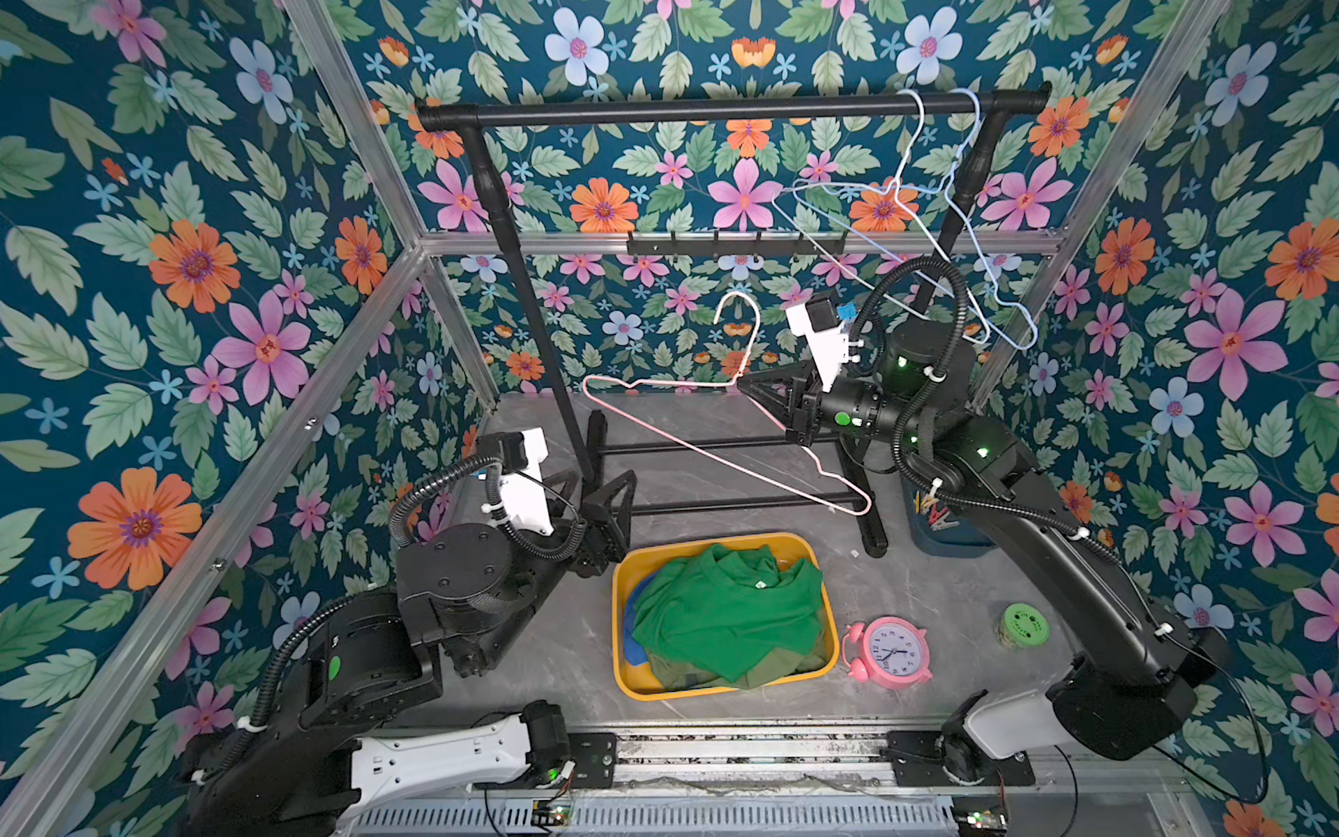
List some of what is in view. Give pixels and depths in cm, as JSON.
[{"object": "pink alarm clock", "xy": [876, 652], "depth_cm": 83.2}]
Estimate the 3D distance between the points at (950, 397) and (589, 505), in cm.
32.8
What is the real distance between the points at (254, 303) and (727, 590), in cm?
73.8
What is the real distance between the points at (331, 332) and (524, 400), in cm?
51.5
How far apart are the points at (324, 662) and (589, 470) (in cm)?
65.8
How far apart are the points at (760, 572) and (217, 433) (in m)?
0.729
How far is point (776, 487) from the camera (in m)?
0.641
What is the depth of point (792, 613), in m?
0.784
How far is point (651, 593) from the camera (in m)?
0.824
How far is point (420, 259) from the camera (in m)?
0.951
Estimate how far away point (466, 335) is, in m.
1.108
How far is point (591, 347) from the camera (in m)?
1.163
